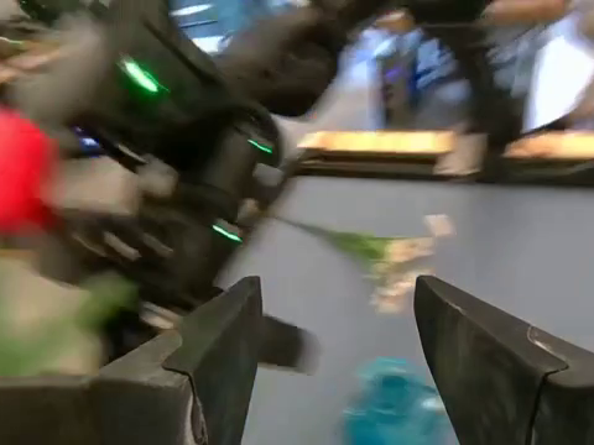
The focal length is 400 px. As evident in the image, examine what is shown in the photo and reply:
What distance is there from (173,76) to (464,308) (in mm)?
168

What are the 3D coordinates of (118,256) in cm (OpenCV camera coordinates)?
(-8.1, 1.5, 18.2)

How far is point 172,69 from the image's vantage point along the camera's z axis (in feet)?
0.625

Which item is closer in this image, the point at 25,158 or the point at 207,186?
the point at 25,158

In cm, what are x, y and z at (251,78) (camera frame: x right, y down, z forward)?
(-2.5, -8.1, 22.6)

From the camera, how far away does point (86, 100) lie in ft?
0.572

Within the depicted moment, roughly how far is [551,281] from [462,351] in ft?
1.667

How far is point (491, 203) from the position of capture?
0.643m

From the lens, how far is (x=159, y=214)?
0.200 meters

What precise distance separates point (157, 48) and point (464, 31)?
0.370 metres

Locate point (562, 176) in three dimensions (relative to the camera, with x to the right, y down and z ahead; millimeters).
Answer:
(424, -74, 632)

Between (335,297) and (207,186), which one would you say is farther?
(335,297)

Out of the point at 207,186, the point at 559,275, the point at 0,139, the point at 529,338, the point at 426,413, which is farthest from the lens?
the point at 559,275

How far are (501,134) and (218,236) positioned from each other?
554 mm

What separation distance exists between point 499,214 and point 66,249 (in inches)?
23.88

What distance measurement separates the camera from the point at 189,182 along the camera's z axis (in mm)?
221

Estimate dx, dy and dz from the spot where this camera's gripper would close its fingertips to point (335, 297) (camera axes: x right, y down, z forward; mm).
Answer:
(42, 82, 438)

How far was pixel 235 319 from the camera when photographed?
0.080m

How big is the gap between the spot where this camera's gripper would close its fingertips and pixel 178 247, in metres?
0.122

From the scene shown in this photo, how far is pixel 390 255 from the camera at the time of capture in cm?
58.9

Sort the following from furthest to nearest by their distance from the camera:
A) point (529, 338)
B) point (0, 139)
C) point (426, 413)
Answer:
point (426, 413) > point (0, 139) > point (529, 338)

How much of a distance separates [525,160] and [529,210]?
12.1 centimetres

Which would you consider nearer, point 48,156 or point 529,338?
point 529,338

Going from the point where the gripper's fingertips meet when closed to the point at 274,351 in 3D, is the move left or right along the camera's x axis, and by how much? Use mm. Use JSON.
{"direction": "left", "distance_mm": 21}

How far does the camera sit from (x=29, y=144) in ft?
0.517

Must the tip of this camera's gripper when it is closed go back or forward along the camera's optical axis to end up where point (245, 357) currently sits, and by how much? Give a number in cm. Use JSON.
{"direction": "back", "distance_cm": 2.1}

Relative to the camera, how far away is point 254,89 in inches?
8.99
